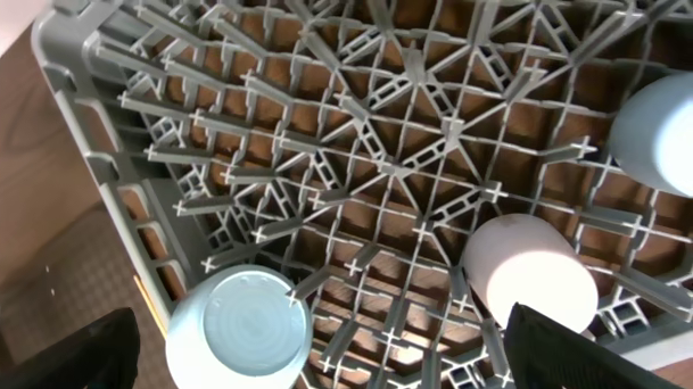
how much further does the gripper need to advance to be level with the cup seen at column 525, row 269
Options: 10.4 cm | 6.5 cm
10.4 cm
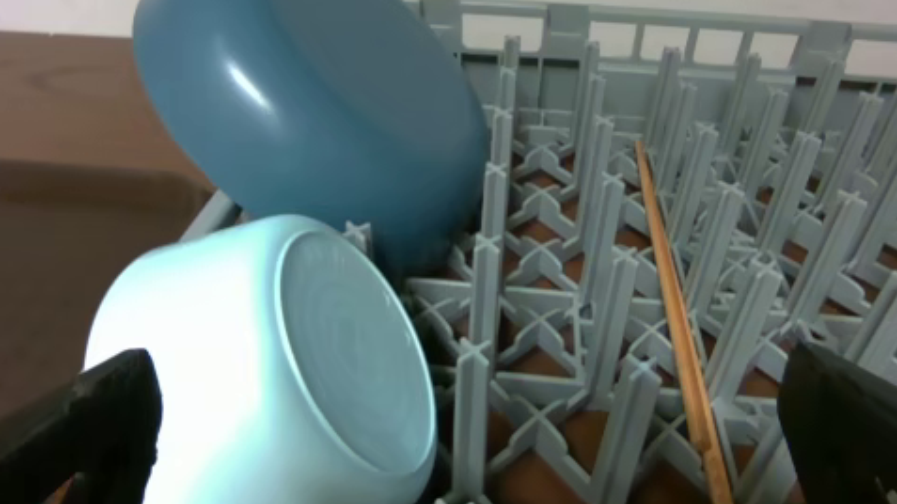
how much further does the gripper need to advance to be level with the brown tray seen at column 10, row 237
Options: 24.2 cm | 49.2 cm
24.2 cm
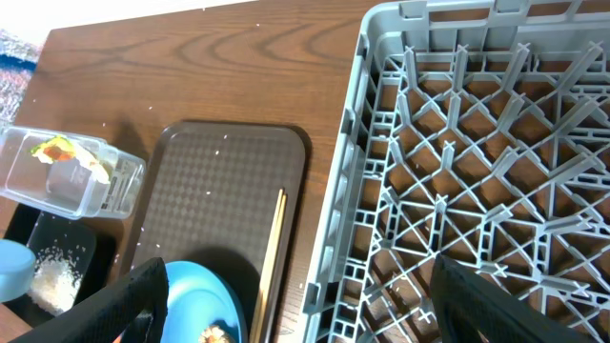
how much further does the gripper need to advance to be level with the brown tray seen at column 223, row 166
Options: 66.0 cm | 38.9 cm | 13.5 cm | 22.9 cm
38.9 cm
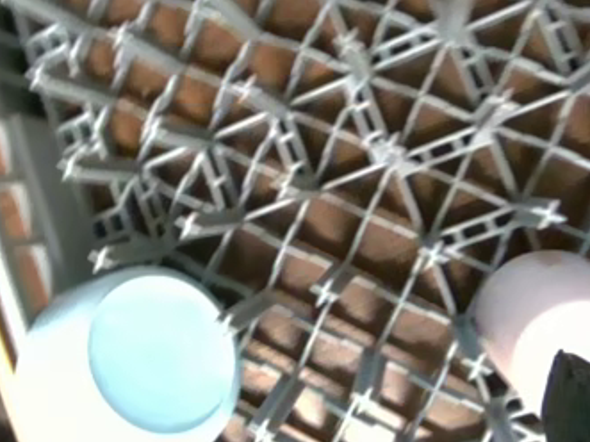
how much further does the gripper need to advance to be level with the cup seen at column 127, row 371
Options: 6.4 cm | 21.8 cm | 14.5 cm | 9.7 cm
14.5 cm
